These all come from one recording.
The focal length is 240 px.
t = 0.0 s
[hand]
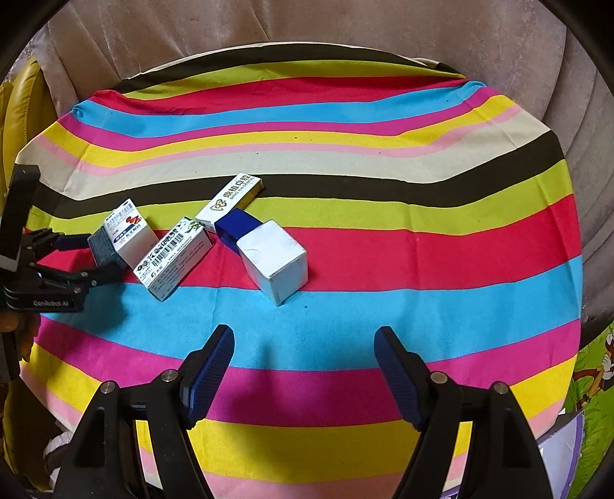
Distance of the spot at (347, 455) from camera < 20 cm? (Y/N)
Y.
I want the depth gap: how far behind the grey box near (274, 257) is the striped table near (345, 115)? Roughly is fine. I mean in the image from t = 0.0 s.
Approx. 21 cm.
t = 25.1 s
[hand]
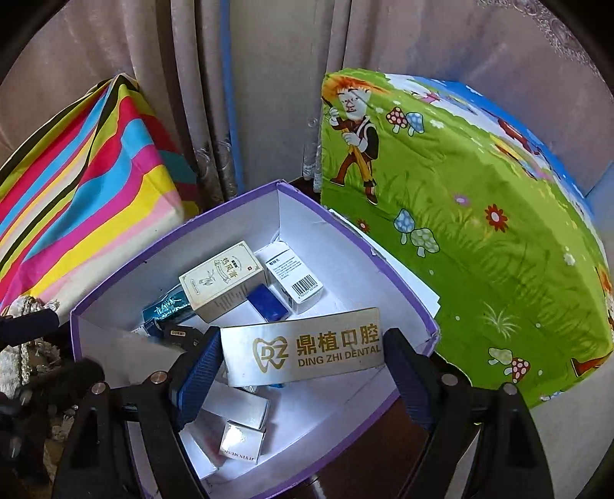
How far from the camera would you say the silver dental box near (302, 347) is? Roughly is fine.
Approx. 10 cm.
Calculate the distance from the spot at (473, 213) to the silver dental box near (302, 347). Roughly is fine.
Approx. 34 cm.
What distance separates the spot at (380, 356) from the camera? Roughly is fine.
Approx. 10 cm.
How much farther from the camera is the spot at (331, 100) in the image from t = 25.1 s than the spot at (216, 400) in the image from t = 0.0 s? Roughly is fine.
22 cm.
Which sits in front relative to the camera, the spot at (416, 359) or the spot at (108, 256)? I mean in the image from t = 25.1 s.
The spot at (416, 359).
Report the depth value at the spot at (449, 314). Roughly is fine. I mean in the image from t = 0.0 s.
Approx. 17 cm.
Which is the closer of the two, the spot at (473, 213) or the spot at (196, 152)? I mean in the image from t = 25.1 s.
The spot at (473, 213).
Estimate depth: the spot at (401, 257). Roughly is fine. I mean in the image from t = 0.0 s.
Approx. 20 cm.
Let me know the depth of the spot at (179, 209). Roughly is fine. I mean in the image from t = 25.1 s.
Approx. 25 cm.
